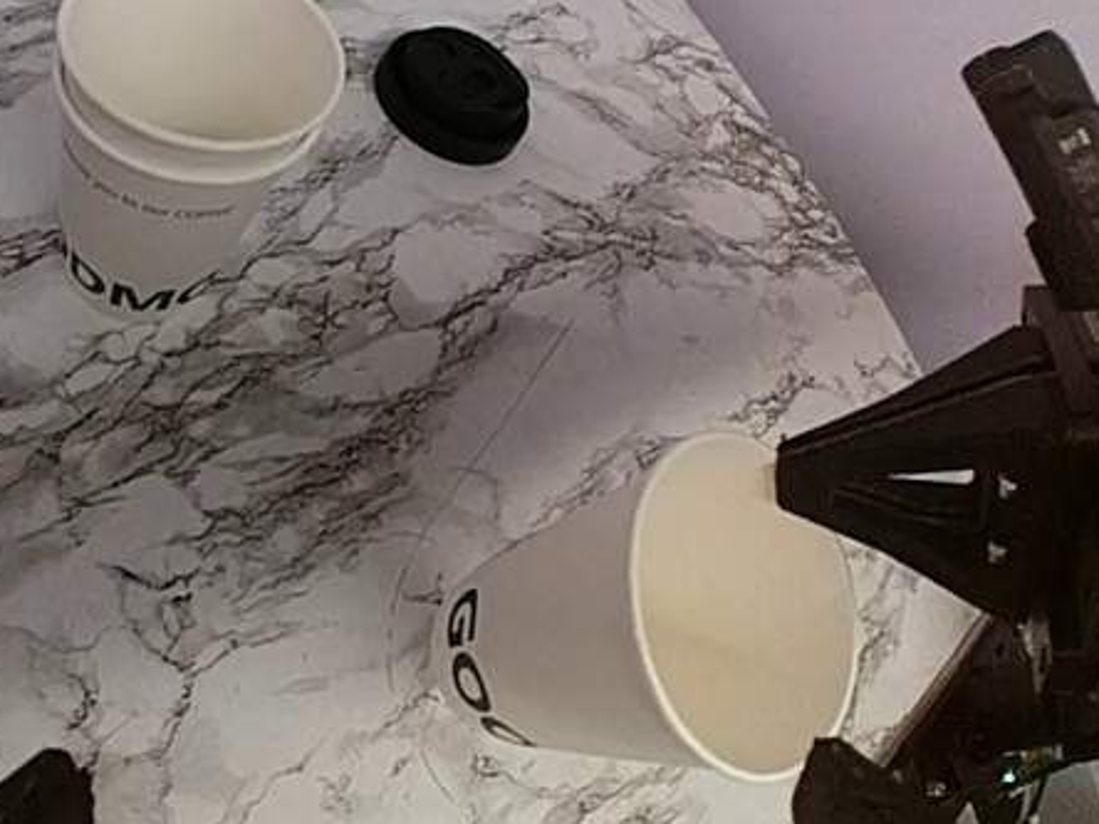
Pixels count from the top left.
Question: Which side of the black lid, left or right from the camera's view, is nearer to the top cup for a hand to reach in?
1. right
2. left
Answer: 2. left

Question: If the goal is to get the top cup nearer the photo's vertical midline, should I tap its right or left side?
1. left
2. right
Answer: 1. left

